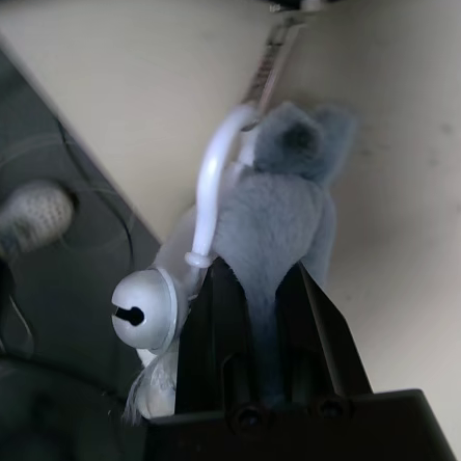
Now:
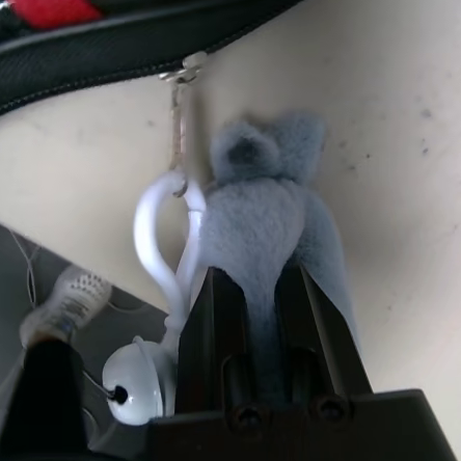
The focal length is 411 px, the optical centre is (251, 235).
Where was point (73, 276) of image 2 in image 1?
[33, 193]
